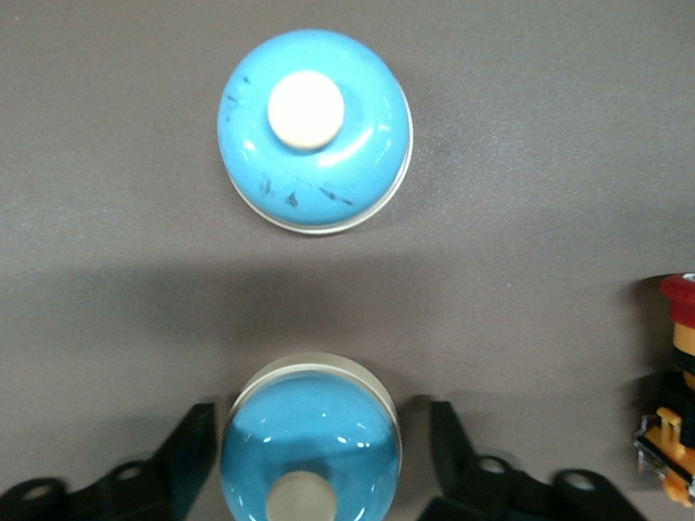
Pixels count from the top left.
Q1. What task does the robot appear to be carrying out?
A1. The robot appears to be handling or arranging domed objects on a flat surface.

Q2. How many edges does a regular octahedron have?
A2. Twelve edges

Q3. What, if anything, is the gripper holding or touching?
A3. Possibly a blue domed object between its fingers

Q4. Of the blue bell at pixel (310, 468) and the surface at (292, 335), which lies nearer to the camera?
A4. blue bell at pixel (310, 468)

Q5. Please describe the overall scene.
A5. Two glossy blue domed objects with pale knobs and rims are on a plain grey surface, one near the top and one near the bottom. Black gripper fingers flank the lower one. At the right edge, a partly visible object has red, orange and black parts.

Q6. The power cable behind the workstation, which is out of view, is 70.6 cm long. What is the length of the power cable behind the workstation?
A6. 70.6 cm

